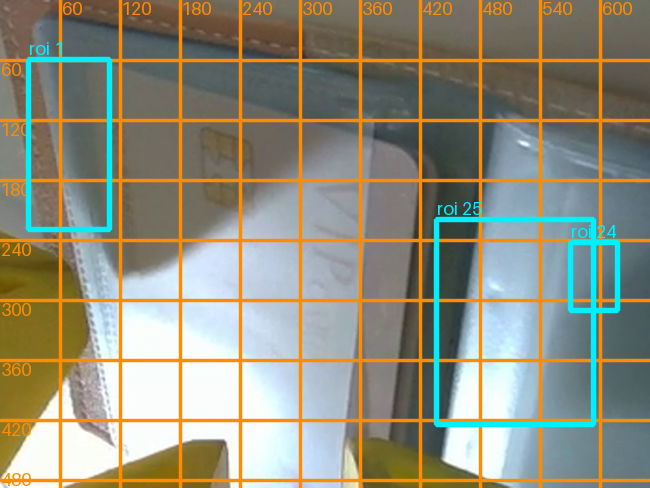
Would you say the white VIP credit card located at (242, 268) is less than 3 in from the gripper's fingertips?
yes

